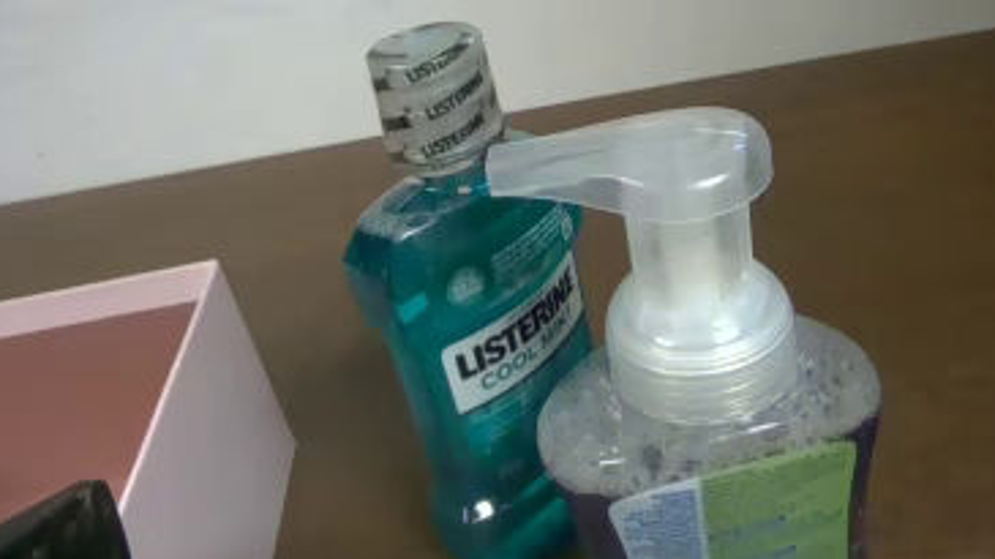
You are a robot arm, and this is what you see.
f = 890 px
Seen from the camera, the teal mouthwash bottle at (462,252) lies at a depth of two hundred thirty-five millimetres.
Compared with the fingertips, the teal mouthwash bottle at (462,252) sits off to the side by twenty-four millimetres left.
